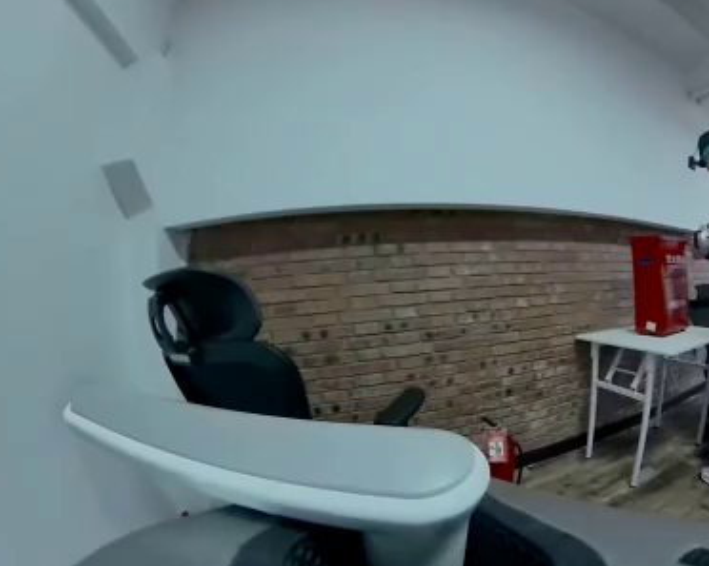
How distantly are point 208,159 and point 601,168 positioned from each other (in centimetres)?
194.7

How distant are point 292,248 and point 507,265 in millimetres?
1036

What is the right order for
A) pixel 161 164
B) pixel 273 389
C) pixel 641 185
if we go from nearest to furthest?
1. pixel 273 389
2. pixel 161 164
3. pixel 641 185

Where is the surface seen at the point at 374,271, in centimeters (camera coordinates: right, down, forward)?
(8.8, -5.2, 129.9)

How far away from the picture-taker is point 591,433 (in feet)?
3.737

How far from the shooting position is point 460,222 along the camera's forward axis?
132.8cm

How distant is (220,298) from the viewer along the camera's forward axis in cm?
53.7

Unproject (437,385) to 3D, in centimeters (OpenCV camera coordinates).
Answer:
(39.1, 49.2, 127.6)

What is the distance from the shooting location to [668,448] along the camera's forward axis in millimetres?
917

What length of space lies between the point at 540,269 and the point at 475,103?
89.6 cm

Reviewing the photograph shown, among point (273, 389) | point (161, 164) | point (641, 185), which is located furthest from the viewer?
point (641, 185)

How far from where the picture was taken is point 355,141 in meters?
1.173

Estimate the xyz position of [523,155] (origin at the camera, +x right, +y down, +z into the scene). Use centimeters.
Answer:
(77.8, -64.9, 121.5)

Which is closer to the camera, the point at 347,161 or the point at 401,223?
the point at 347,161

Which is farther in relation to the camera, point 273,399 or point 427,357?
point 427,357

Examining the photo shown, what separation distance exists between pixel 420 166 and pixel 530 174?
1.831 feet

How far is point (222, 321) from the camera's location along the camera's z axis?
0.548 metres

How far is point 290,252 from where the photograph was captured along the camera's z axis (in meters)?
1.289

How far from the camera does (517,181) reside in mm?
1205

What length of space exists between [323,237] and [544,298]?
3.826ft

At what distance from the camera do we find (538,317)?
131.6 centimetres

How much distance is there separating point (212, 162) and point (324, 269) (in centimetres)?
64.4

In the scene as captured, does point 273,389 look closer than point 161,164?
Yes
